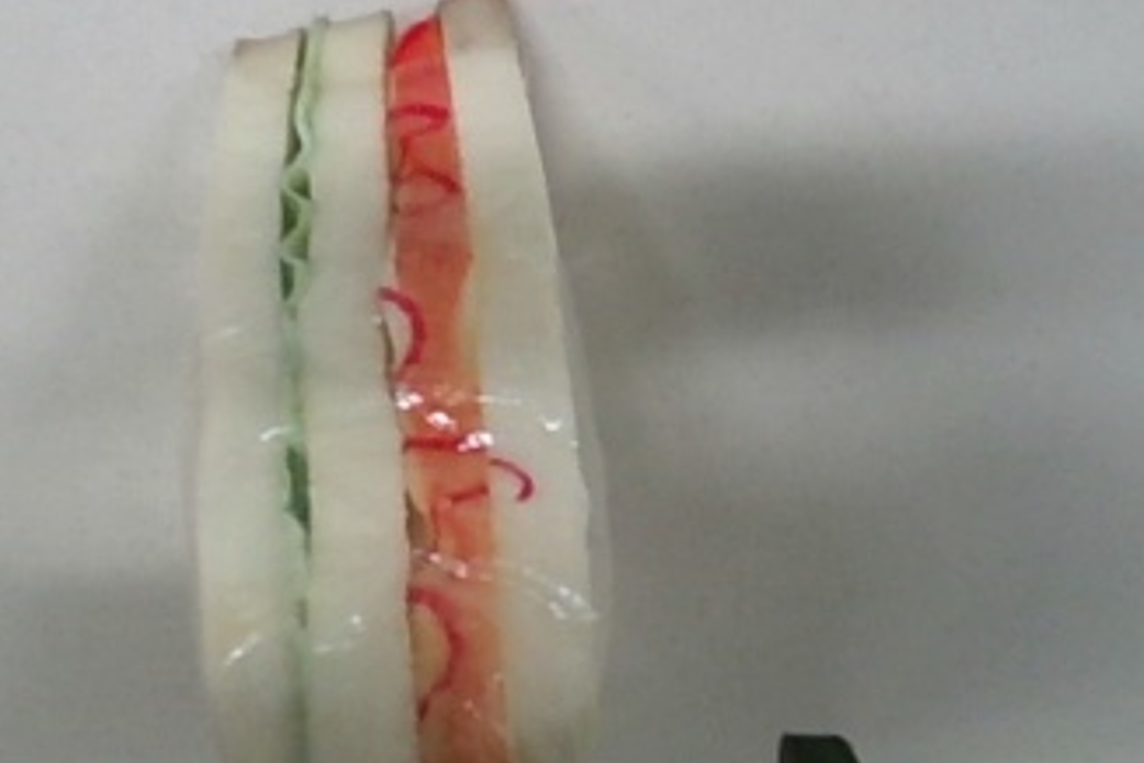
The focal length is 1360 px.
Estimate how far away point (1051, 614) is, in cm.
24.8
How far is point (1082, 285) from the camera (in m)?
0.23
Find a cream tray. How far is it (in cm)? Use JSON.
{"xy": [1044, 96], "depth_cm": 22.6}
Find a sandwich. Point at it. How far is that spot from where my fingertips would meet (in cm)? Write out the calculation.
Where the fingertips would meet: pixel (387, 754), depth ≈ 16.3 cm
Sandwich: pixel (397, 512), depth ≈ 15.7 cm
Forward = object depth - fingertip depth = 15.7 - 16.3 = -0.6 cm
Right of the fingertips ≈ 0.2 cm
Down from the fingertips ≈ -3.0 cm
Straight-line distance = sqrt(forward^2 + right^2 + down^2) = sqrt((-0.6)^2 + 0.2^2 + (-3.0)^2) = 3.1 cm
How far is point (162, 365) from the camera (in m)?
0.24
